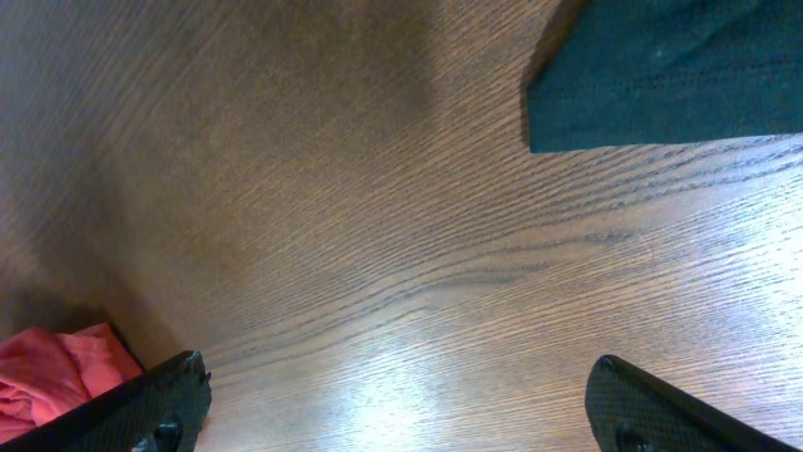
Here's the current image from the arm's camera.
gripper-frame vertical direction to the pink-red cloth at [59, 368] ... Down.
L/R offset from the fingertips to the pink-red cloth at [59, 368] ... 25.5 centimeters left.
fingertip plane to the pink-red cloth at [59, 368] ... 15.6 centimeters.
